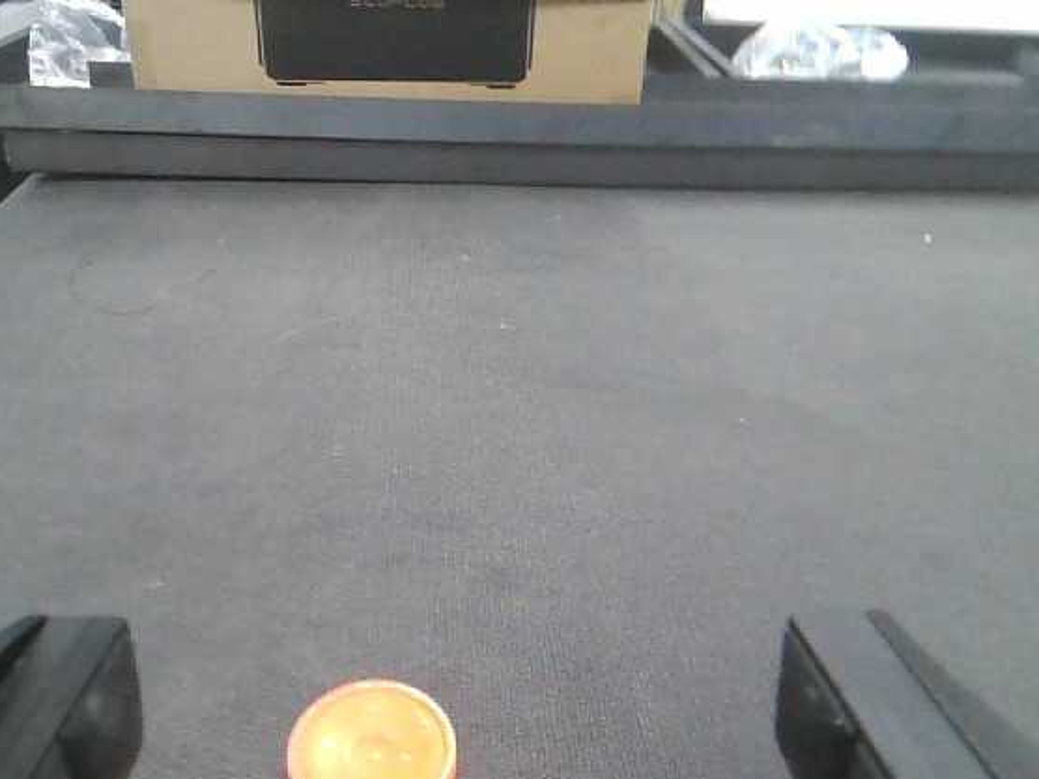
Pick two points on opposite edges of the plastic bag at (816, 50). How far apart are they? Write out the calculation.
True size ≈ 27.0 cm
Edges: (739, 48), (907, 53)
Apparent size = sqrt((907 - 739)^2 + (53 - 48)^2) = 168 px
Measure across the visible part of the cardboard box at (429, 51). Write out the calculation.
True size ≈ 44.7 cm
Edges: (133, 51), (645, 51)
Apparent size = 645 - 133 = 512 px
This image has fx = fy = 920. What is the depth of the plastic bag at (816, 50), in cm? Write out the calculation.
Distance = focal length * true size / apparent size = 920 * 27.0 / 168 = 147.9 cm
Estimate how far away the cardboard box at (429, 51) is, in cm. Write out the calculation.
Distance = focal length * true size / apparent size = 920 * 44.7 / 512 = 80.3 cm
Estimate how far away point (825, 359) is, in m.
0.60
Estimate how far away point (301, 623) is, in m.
0.39
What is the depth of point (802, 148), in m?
0.85
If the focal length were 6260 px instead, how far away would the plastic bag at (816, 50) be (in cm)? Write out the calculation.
Distance = focal length * true size / apparent size = 6260 * 27.0 / 168 = 1006.1 cm
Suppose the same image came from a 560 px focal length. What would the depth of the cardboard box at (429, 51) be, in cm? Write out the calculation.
Distance = focal length * true size / apparent size = 560 * 44.7 / 512 = 48.9 cm
